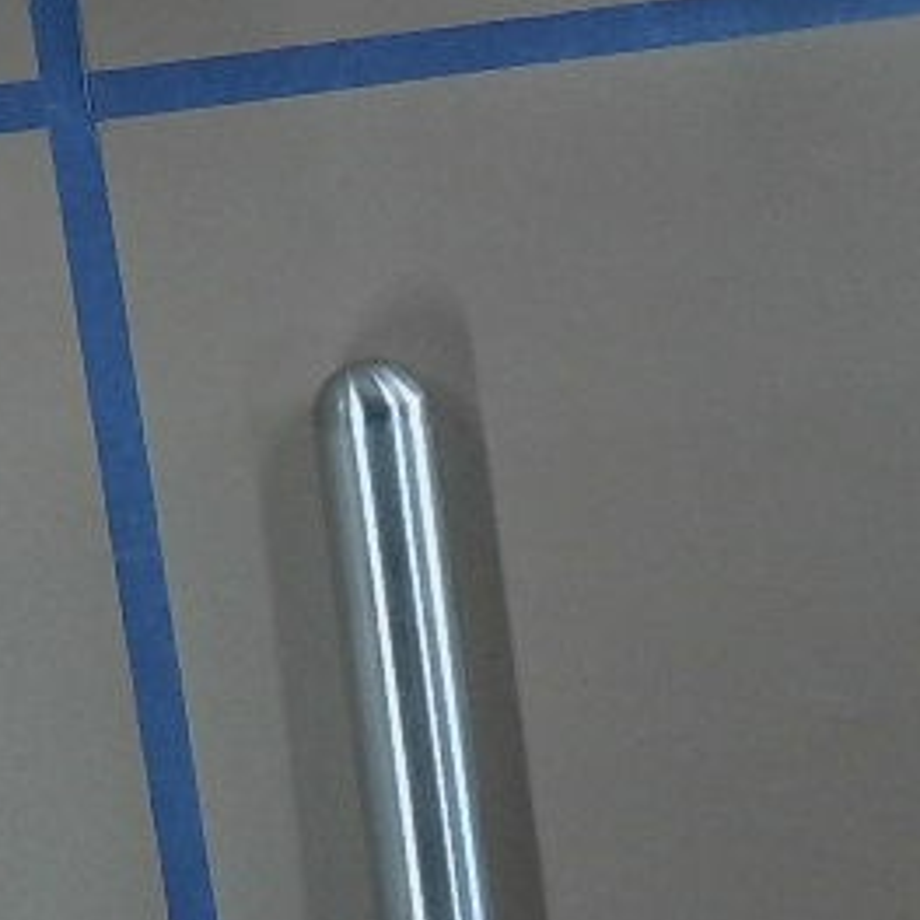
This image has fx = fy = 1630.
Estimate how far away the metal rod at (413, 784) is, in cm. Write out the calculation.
Physical size ≈ 2.2 cm
Endpoints: (365, 791), (472, 777)
Apparent size = √((472 − 365)² + (791 − 777)²) = 108 px
Depth = focal length × physical size ÷ apparent size = 1630 × 2.2 ÷ 108 = 33.2 cm
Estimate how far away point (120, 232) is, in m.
0.327
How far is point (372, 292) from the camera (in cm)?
33.3
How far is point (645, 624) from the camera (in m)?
0.343
